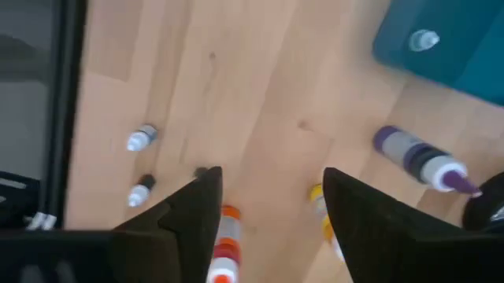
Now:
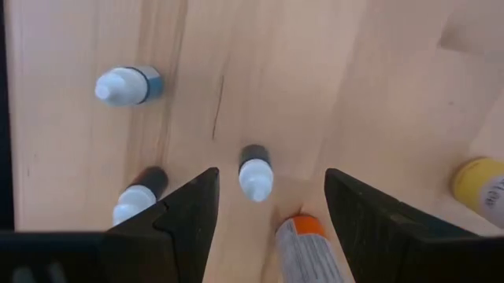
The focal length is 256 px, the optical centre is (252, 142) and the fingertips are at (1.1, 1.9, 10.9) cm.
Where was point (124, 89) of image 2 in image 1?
[139, 145]
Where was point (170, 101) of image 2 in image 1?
[160, 142]
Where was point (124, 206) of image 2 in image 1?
[133, 196]
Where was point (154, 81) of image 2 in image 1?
[153, 134]
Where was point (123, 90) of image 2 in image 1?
[138, 145]
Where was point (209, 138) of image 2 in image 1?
[177, 162]
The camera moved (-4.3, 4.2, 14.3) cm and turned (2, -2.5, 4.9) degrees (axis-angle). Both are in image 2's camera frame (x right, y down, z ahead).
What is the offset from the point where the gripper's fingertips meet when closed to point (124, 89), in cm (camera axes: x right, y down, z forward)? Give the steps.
In image 1: (139, 145)
Lens distortion: small
Without the rotation = (139, 145) rotated by (-2, 2.5, -4.9) degrees = (153, 163)
Disparity in y = 163 - 89 = 74 px
Pixels from centre = 163 - 142 = 21 px
Depth = (focal length · move down - pixels from centre · move ahead) / disparity = (256 · 4.2 - 21 · 14.3) / 74 = (1075.2 - 300.3) / 74 = 774.9 / 74 = 10.5 cm
Right of the camera = (x - centre x) · depth / focal length = (124 - 252) · 10.5 / 256 = -5.2 cm
Down from the camera = (y - centre y) · depth / focal length = (89 - 142) · 10.5 / 256 = -2.2 cm
From the fingertips = (right, down, depth) - fingertips = (-5.2, -2.2, 10.5) - (1.1, 1.9, 10.9) = (-6.3, -4.1, -0.4) cm
Between the fingers? no
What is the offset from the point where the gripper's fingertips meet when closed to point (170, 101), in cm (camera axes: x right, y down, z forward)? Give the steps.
In image 1: (160, 142)
Lens distortion: small
Without the rotation = (160, 142) rotated by (-2, 2.5, -4.9) degrees = (173, 158)
Disparity in y = 158 - 101 = 57 px
Pixels from centre = 158 - 142 = 16 px
Depth = (focal length · move down - pixels from centre · move ahead) / disparity = (256 · 4.2 - 16 · 14.3) / 57 = (1075.2 - 228.8) / 57 = 846.4 / 57 = 14.8 cm
Right of the camera = (x - centre x) · depth / focal length = (170 - 252) · 14.8 / 256 = -4.7 cm
Down from the camera = (y - centre y) · depth / focal length = (101 - 142) · 14.8 / 256 = -2.4 cm
From the fingertips = (right, down, depth) - fingertips = (-4.7, -2.4, 14.8) - (1.1, 1.9, 10.9) = (-5.8, -4.3, 3.9) cm
Between the fingers? no
